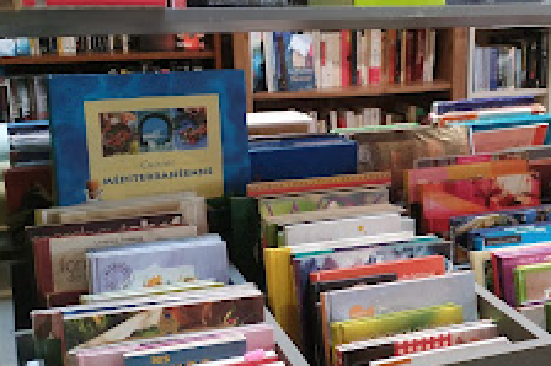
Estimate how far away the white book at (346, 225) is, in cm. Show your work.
Edges: (277, 233), (414, 221)
Real size ≈ 21.4 cm
Size in the image = √((414 − 277)² + (233 − 221)²) = 138 px
Focal length ≈ 890 px
Depth = focal length × real size ÷ size in the image = 890 × 21.4 ÷ 138 = 138.0 cm
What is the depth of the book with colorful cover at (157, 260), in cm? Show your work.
Edges: (86, 270), (228, 258)
Real size ≈ 20.3 cm
Size in the image = √((228 − 86)² + (270 − 258)²) = 143 px
Depth = focal length × real size ÷ size in the image = 890 × 20.3 ÷ 143 = 126.3 cm
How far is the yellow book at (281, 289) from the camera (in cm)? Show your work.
Edges: (284, 246), (295, 343)
Real size ≈ 14.2 cm
Size in the image = √((295 − 284)² + (343 − 246)²) = 98 px
Depth = focal length × real size ÷ size in the image = 890 × 14.2 ÷ 98 = 129.0 cm
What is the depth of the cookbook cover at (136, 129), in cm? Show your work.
Edges: (51, 140), (248, 131)
Real size ≈ 32.3 cm
Size in the image = √((248 − 51)² + (140 − 131)²) = 197 px
Depth = focal length × real size ÷ size in the image = 890 × 32.3 ÷ 197 = 145.9 cm
